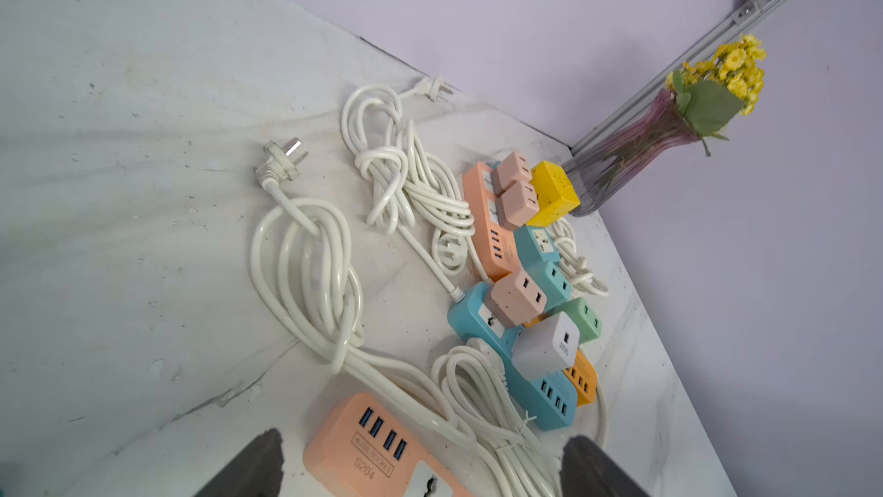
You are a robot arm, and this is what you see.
gripper centering move for the peach power strip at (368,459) - Left: 38 millimetres, down: 120 millimetres.
forward end effector travel left to the peach power strip - 82 millimetres.
